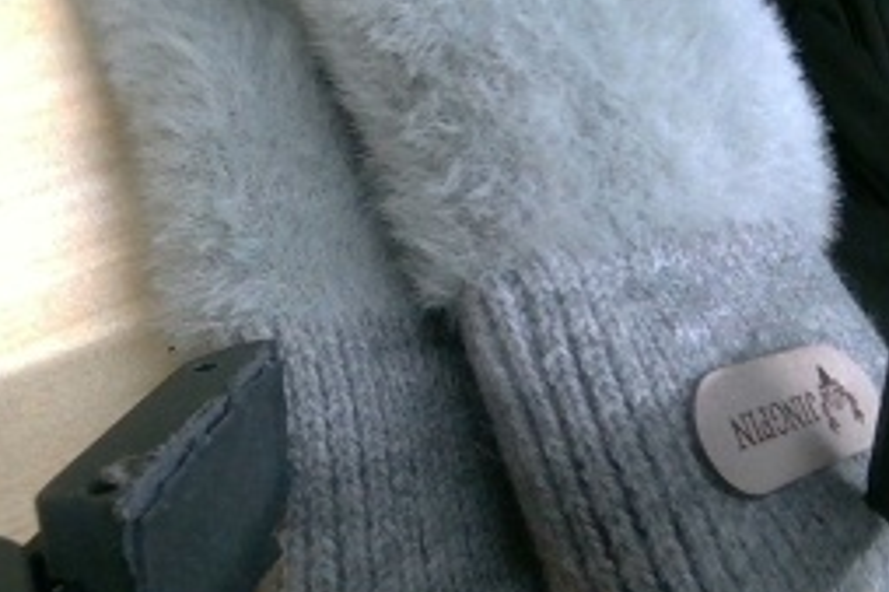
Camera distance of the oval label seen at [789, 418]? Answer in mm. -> approximately 109 mm
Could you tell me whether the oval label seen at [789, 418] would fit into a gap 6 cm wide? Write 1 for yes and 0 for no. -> 1
